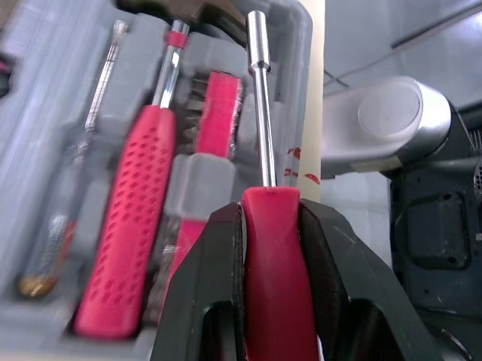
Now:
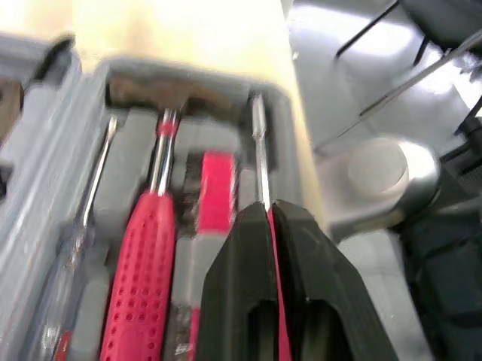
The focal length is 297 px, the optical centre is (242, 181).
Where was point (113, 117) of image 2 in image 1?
[119, 18]
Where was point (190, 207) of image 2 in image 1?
[191, 125]
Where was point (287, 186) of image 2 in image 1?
[289, 118]
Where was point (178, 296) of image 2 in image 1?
[171, 206]
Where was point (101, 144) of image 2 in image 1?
[106, 45]
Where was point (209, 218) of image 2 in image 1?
[208, 141]
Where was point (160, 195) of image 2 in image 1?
[162, 109]
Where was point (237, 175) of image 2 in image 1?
[242, 100]
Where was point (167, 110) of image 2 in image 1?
[177, 19]
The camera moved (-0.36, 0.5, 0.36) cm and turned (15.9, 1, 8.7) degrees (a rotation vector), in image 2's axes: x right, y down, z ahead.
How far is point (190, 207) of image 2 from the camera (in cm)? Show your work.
Same point in image 1: (191, 125)
Lens distortion: small
Without the rotation = (191, 125) rotated by (-15.9, -1, -8.7) degrees = (185, 216)
Parallax in y = 216 − 207 = 9 px, too small to triangulate
Depth by eye ≈ 14.2 cm
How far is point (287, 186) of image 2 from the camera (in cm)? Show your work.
Same point in image 1: (289, 118)
Lens distortion: small
Without the rotation = (289, 118) rotated by (-15.9, -1, -8.7) degrees = (279, 195)
Parallax in y = 195 − 186 = 9 px, too small to triangulate
Depth by eye ≈ 15.7 cm
